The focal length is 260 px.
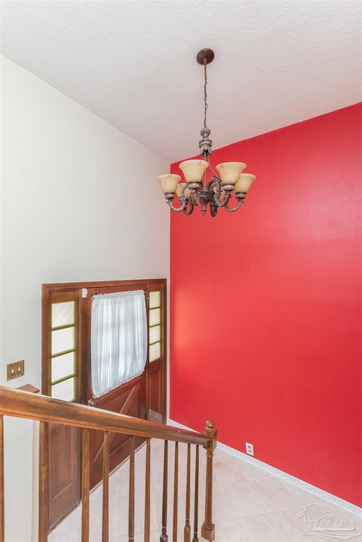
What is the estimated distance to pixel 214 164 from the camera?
3289 mm

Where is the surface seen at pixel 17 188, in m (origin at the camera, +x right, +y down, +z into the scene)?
(-1.18, -0.60, 1.91)

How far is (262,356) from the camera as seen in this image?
9.37 ft

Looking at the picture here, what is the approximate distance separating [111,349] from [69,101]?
2307 millimetres

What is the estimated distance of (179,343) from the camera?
11.7ft

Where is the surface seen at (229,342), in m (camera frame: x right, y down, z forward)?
(0.57, 0.84, 3.10)

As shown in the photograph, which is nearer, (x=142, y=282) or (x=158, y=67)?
(x=158, y=67)

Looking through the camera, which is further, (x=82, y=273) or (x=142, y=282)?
(x=142, y=282)

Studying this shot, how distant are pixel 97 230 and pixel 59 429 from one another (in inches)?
69.9

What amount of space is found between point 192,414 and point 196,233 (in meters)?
2.35

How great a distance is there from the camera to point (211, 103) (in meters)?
2.31

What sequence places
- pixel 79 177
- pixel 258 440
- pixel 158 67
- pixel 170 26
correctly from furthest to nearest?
pixel 258 440 > pixel 79 177 > pixel 158 67 > pixel 170 26

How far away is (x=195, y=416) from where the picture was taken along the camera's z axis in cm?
339

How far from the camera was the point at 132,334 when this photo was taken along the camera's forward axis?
115 inches

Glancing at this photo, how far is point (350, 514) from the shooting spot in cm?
232

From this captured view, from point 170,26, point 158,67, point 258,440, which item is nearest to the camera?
point 170,26

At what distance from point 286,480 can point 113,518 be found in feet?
5.55

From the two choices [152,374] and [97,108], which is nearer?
[97,108]

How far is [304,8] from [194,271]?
2480 millimetres

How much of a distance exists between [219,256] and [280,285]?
0.80 metres

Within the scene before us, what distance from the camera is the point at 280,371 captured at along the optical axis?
2.74 meters

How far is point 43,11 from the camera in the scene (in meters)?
1.51

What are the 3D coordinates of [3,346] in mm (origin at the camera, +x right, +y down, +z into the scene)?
(-1228, 519, 1824)
